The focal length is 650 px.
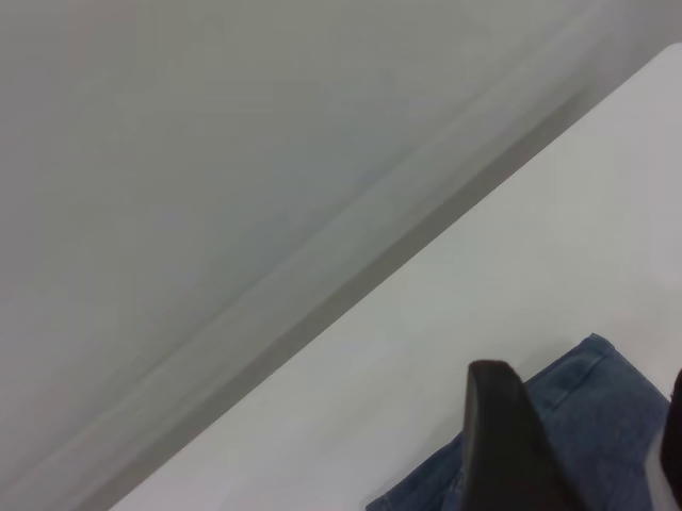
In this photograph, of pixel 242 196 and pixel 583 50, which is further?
pixel 583 50

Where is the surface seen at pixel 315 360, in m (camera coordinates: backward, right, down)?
(-0.566, -0.028, 0.085)

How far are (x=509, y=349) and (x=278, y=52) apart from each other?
0.313 meters

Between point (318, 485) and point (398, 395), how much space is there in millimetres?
96

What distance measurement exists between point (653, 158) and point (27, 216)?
0.566 meters

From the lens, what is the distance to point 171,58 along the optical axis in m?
0.351

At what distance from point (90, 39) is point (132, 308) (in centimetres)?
20.4

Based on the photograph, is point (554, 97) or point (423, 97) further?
point (554, 97)

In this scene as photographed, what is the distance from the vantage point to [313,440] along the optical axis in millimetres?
527

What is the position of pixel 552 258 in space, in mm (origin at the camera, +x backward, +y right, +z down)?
(-600, 187, -4)

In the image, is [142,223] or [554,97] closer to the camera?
[142,223]

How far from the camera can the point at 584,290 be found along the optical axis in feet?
1.902

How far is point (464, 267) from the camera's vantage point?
0.603 m

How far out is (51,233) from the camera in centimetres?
37.4

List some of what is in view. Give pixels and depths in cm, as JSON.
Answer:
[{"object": "pants", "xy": [597, 389], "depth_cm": 52.1}]

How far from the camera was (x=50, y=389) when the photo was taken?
46.3 centimetres

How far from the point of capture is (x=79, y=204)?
1.222 feet

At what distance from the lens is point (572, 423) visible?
1.655 ft
